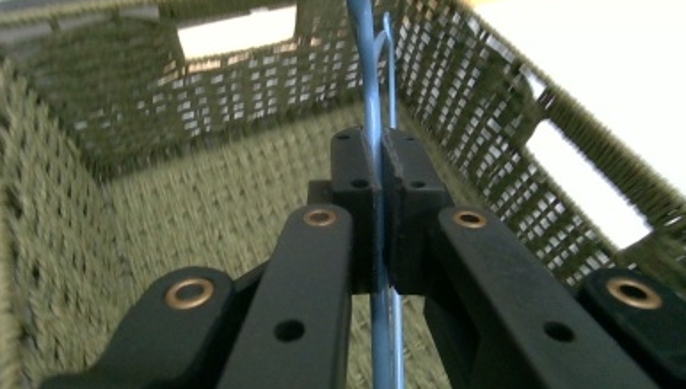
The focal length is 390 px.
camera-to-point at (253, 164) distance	31.1 cm
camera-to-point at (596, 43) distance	42.3 cm
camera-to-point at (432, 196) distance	8.7 cm
